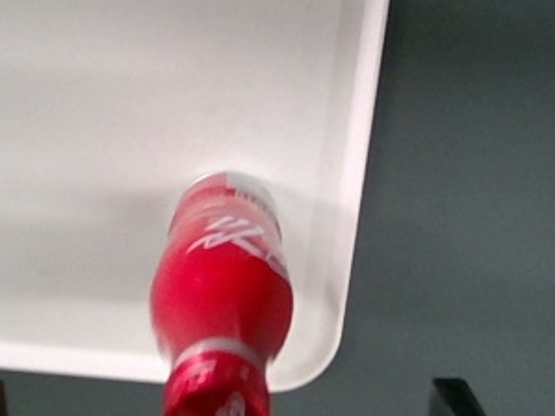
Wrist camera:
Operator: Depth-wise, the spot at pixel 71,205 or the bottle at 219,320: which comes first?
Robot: The bottle at 219,320.
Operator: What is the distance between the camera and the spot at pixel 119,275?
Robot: About 34.8 cm.
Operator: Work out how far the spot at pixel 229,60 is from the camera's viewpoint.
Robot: About 32.4 cm.
